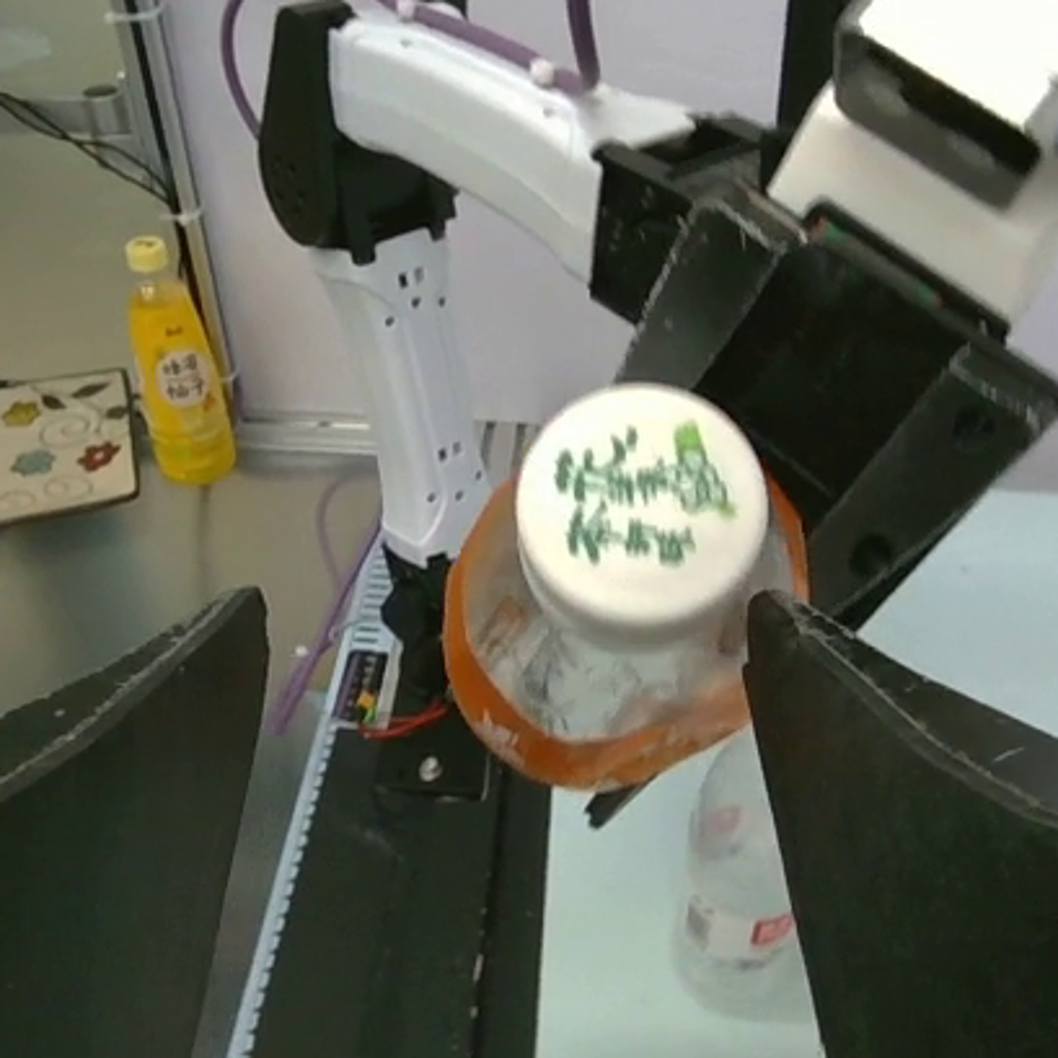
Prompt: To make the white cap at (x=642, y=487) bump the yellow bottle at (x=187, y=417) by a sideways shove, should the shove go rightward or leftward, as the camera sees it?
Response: Leftward.

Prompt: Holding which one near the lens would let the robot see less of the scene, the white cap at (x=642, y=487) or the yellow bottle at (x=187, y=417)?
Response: The yellow bottle.

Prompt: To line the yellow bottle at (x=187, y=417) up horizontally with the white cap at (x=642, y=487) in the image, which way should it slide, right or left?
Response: Right.

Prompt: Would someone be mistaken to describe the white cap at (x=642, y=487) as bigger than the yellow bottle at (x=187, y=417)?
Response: Yes.

